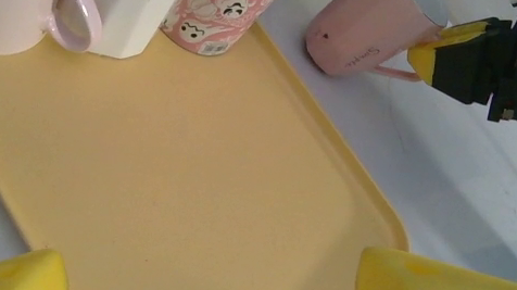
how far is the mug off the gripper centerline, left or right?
145 millimeters to the right.
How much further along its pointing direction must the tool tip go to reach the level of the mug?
About 306 millimeters.
